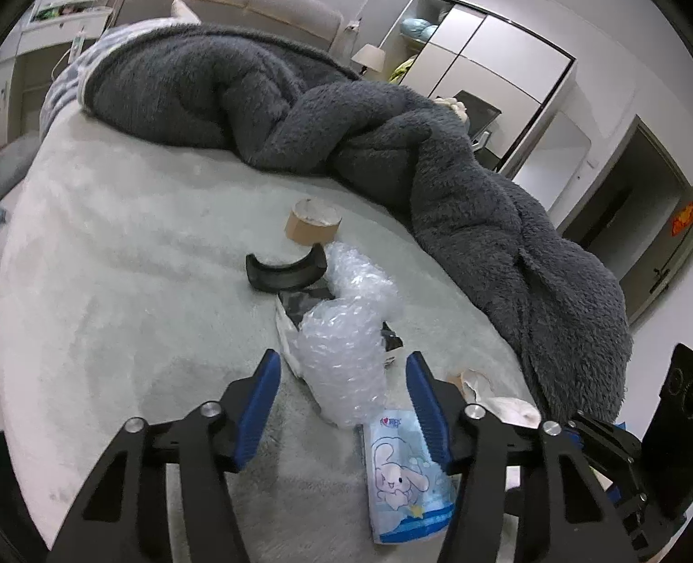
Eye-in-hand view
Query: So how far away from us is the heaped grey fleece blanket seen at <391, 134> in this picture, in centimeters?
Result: About 29.3 cm.
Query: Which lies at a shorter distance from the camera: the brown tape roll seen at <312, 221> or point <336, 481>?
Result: Point <336, 481>, I think.
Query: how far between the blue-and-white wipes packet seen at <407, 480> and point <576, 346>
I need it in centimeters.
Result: About 21.1 cm, straight-line.
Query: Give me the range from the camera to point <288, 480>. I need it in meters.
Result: Approximately 0.102 m.
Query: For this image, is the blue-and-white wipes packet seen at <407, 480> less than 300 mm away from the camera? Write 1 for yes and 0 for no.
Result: 1
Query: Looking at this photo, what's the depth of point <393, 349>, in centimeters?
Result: Looks like 17.2 cm.
